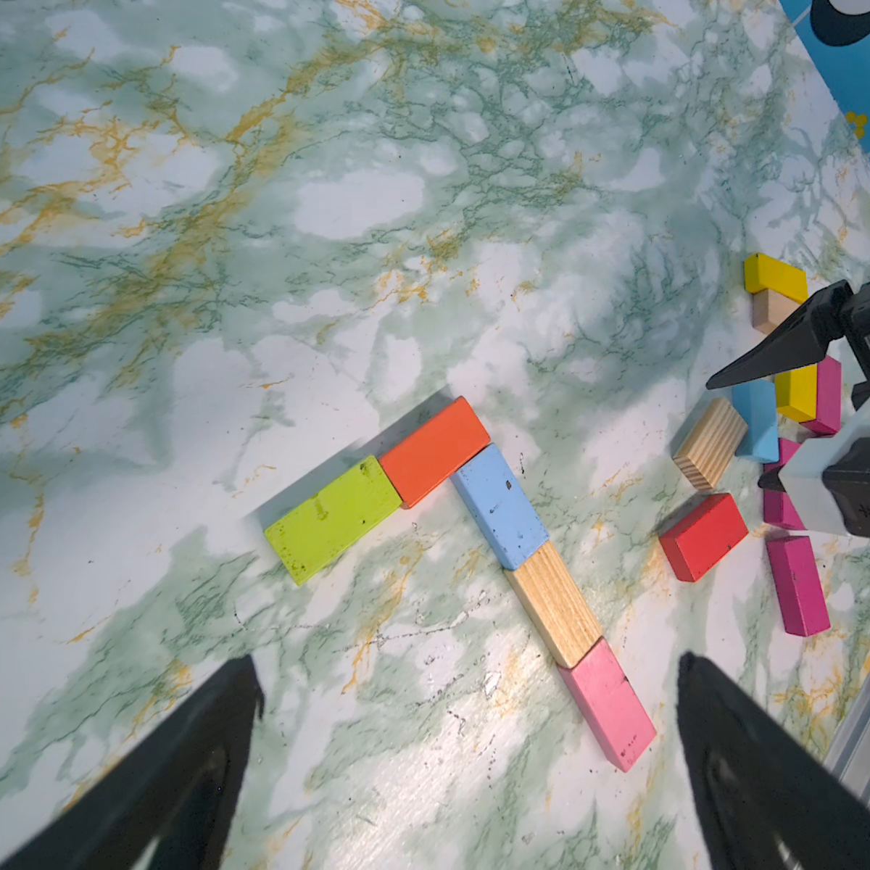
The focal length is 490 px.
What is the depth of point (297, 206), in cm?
27.6
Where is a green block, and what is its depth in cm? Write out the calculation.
Location: (312, 536)
Edge pixels: (317, 494), (353, 544)
Span in pixels = √((353 - 317)² + (544 - 494)²) = 62 px
Actual span ≈ 2.8 cm
Depth = focal length · actual span / span in pixels = 490 · 2.8 / 62 = 22.1 cm
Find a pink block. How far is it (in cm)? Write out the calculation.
Location: (597, 681)
Edge pixels: (583, 657), (638, 756)
Span in pixels = √((638 - 583)² + (756 - 657)²) = 113 px
Actual span ≈ 5.9 cm
Depth = focal length · actual span / span in pixels = 490 · 5.9 / 113 = 25.6 cm
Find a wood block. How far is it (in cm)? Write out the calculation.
Location: (548, 593)
Edge pixels: (528, 558), (584, 655)
Span in pixels = √((584 - 528)² + (655 - 558)²) = 112 px
Actual span ≈ 5.9 cm
Depth = focal length · actual span / span in pixels = 490 · 5.9 / 112 = 25.8 cm
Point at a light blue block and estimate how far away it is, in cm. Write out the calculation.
Location: (486, 481)
Edge pixels: (472, 459), (529, 556)
Span in pixels = √((529 - 472)² + (556 - 459)²) = 113 px
Actual span ≈ 5.9 cm
Depth = focal length · actual span / span in pixels = 490 · 5.9 / 113 = 25.6 cm
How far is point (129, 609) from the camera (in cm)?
21.0
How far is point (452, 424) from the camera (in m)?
0.267
